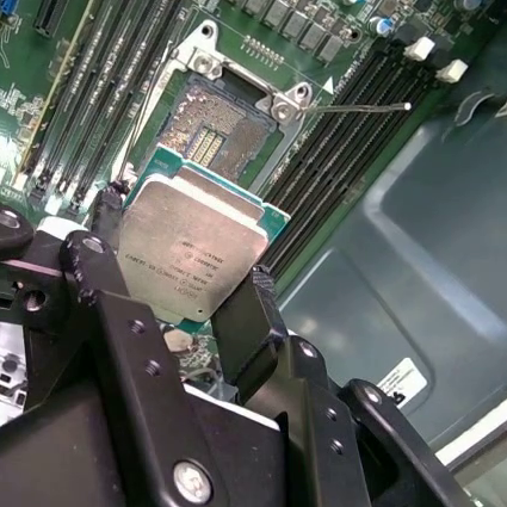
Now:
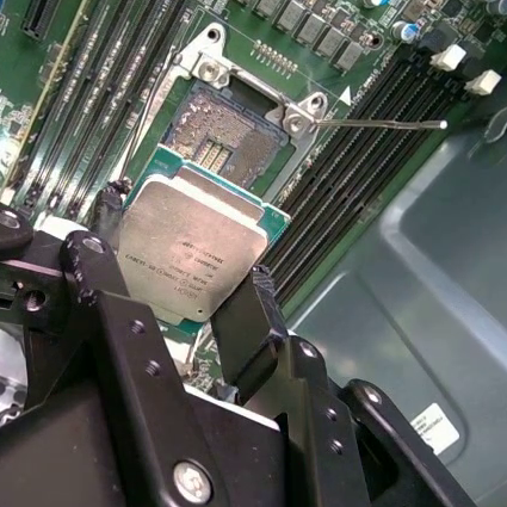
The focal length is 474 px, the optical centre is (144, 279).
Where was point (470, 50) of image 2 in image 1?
[439, 42]
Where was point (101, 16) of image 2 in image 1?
[105, 15]
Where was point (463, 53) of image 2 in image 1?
[432, 44]
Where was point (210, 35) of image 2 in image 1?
[204, 31]
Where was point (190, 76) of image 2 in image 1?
[186, 69]
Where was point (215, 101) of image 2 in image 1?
[209, 92]
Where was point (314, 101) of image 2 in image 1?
[299, 91]
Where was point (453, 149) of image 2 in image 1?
[429, 134]
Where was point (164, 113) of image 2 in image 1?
[162, 103]
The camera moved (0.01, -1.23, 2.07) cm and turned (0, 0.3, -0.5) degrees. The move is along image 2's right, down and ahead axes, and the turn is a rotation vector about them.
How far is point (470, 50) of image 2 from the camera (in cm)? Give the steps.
Same point in image 1: (439, 42)
Lens distortion: too large to triangulate
Estimated depth ~ 19.3 cm
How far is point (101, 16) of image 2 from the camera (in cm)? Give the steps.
Same point in image 1: (105, 15)
Lens distortion: small
Without the rotation = (105, 15) rotated by (0, -0.3, 0.5) degrees = (105, 15)
Parallax in x = 105 - 101 = 4 px, too small to triangulate
Estimated depth ~ 19.6 cm
